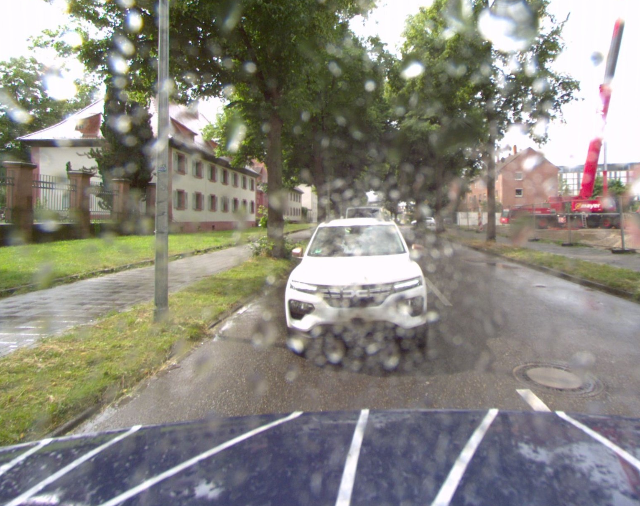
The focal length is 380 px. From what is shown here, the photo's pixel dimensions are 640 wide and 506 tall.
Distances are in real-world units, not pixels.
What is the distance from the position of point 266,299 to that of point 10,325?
3.79 metres

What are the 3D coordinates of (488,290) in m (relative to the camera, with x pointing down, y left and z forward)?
(0.81, -3.67, 7.95)

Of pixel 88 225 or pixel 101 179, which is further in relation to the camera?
pixel 101 179

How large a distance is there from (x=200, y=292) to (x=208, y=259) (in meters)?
6.08

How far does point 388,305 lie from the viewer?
381 cm

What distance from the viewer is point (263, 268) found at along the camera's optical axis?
11.2 metres

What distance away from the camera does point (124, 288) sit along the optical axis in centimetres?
883

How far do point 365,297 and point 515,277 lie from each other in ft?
25.2

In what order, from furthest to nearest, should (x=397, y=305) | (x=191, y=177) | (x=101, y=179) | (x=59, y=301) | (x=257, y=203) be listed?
(x=257, y=203) > (x=191, y=177) > (x=101, y=179) > (x=59, y=301) > (x=397, y=305)

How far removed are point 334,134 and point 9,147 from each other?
35.8m

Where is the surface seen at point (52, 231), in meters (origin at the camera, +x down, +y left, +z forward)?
(-1.15, 12.53, 19.89)

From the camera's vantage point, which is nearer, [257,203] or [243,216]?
[243,216]

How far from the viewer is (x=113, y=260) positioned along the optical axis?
12388 mm

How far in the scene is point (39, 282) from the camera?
8735 mm

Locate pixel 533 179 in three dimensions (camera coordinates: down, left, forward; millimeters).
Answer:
(-12090, -35436, 58241)

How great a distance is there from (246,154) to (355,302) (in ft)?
64.4

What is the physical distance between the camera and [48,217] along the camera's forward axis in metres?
23.5

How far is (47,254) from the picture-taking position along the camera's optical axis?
14252mm

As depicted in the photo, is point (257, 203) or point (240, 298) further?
point (257, 203)

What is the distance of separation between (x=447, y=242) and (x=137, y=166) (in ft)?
68.1

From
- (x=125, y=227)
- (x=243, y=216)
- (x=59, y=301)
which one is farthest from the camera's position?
(x=243, y=216)

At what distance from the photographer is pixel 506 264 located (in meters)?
12.2

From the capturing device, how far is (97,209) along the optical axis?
31133 millimetres
